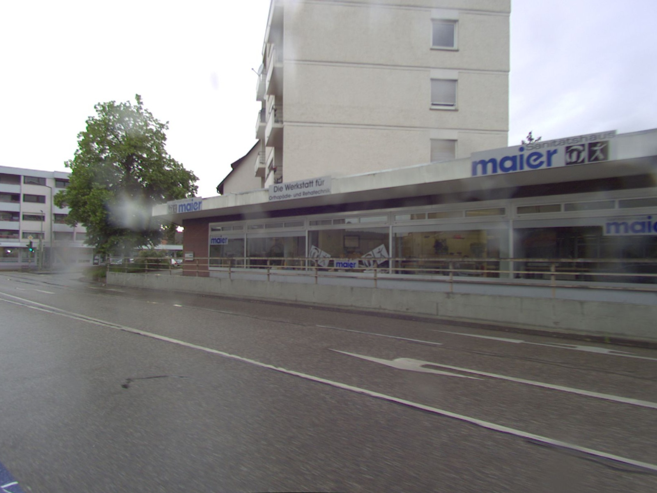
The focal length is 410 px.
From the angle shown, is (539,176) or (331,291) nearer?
(539,176)

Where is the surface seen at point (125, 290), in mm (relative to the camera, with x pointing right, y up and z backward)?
(-10921, -2288, -21390)

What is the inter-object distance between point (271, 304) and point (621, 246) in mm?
11839

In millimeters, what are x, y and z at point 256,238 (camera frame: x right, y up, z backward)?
(-3290, 368, -18412)

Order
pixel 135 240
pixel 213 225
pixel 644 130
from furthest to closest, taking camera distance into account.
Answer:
1. pixel 135 240
2. pixel 213 225
3. pixel 644 130

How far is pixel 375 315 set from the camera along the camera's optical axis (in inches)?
474

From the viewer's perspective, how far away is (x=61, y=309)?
10.9 metres

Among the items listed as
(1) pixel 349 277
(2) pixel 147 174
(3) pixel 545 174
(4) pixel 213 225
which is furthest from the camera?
(2) pixel 147 174

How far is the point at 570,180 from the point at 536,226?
136 centimetres

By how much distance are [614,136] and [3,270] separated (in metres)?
74.2

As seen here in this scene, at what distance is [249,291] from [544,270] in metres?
10.0

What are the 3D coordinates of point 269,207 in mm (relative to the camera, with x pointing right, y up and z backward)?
(-2468, 1574, -16914)

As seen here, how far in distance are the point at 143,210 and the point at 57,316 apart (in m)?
19.1

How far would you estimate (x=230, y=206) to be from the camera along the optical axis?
678 inches

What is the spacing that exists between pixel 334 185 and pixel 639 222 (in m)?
8.10

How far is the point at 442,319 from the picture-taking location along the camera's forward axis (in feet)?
35.9

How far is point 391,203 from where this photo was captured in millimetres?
14120

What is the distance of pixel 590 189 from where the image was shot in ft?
35.2

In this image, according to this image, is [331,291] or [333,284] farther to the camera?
[333,284]

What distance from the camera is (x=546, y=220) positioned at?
11.3 meters

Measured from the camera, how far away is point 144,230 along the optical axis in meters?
33.2

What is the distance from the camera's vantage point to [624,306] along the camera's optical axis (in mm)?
8836

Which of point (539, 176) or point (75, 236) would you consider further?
point (75, 236)
